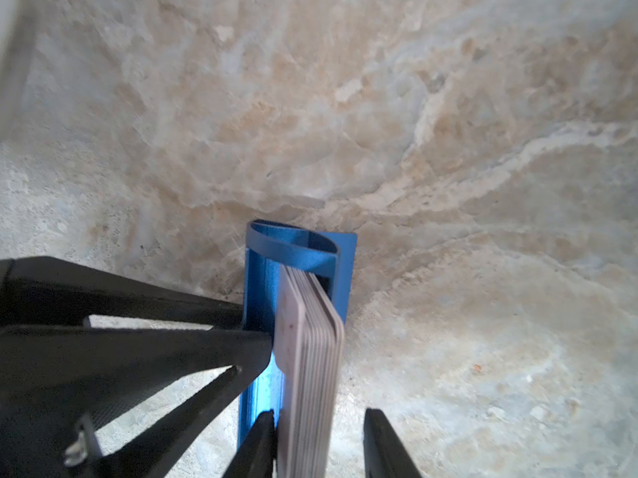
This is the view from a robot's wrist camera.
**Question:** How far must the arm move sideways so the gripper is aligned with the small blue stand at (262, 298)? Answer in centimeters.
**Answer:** 2.2 cm left

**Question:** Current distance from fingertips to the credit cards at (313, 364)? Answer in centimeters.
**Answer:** approximately 4.0 cm

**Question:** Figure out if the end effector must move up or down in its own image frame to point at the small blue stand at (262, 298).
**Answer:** up

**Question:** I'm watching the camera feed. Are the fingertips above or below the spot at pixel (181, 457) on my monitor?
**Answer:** above

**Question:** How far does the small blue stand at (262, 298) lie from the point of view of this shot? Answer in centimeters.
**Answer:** approximately 11.8 cm

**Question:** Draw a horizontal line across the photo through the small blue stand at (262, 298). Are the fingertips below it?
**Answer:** yes

